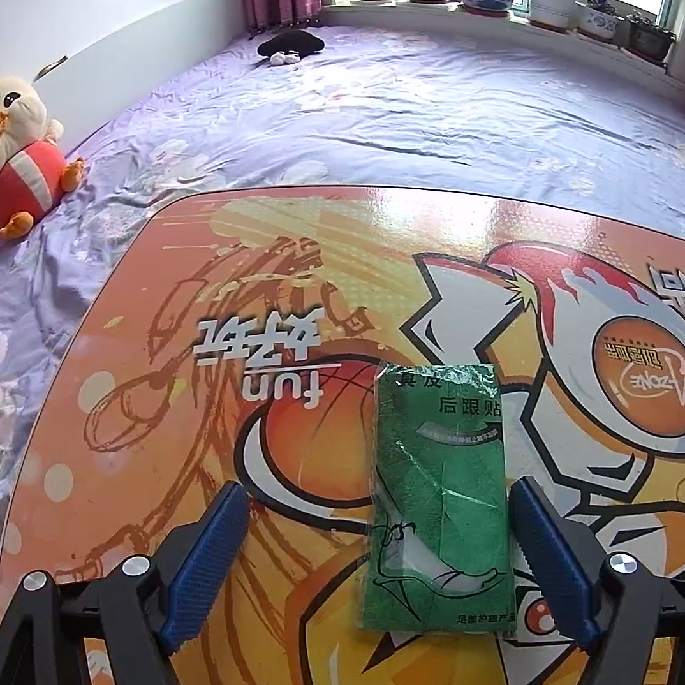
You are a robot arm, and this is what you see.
- Give me the width of the green flat packet @ column 439, row 504, please.
(1) 22 millimetres
(2) 41 millimetres
- (2) 41 millimetres
- Could you work out the distance between the purple flowered sheet @ column 445, row 120 and the green flat packet @ column 439, row 504?
(1) 882 millimetres
(2) 535 millimetres
(3) 197 millimetres
(4) 325 millimetres
- (1) 882 millimetres
- I want the one farther from the camera, the purple flowered sheet @ column 445, row 120 or the green flat packet @ column 439, row 504.
(1) the purple flowered sheet
(2) the green flat packet
- (1) the purple flowered sheet
- Need depth of the orange printed table @ column 126, row 471 from the camera.
(1) 126 millimetres
(2) 217 millimetres
- (1) 126 millimetres
